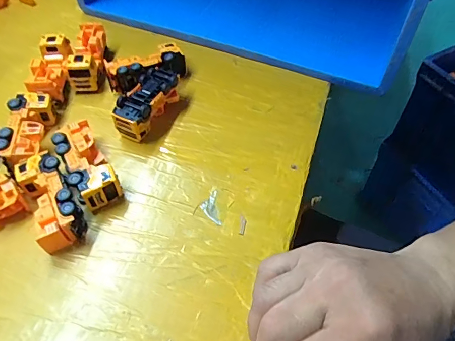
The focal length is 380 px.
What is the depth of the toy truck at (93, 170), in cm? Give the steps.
Edge pixels: (66, 125), (107, 206)
Actual size ≈ 9.8 cm
Size in pixels = √((107 − 66)² + (206 − 125)²) = 91 px
Depth = focal length × actual size / size in pixels = 380 × 9.8 / 91 = 40.9 cm
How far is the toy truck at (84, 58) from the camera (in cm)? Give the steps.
Edge pixels: (91, 22), (82, 93)
Actual size ≈ 9.7 cm
Size in pixels = √((91 − 82)² + (93 − 22)²) = 72 px
Depth = focal length × actual size / size in pixels = 380 × 9.7 / 72 = 51.2 cm
